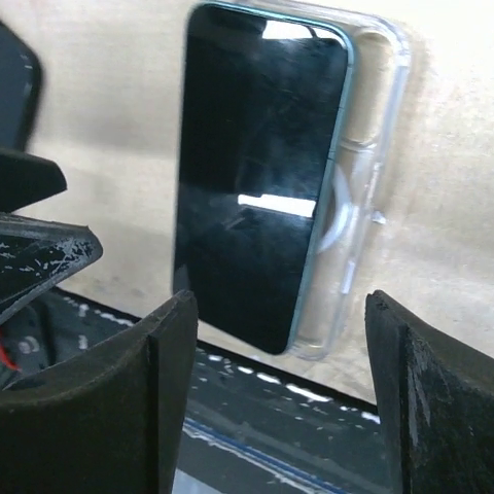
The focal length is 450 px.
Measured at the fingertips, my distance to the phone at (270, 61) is four inches.
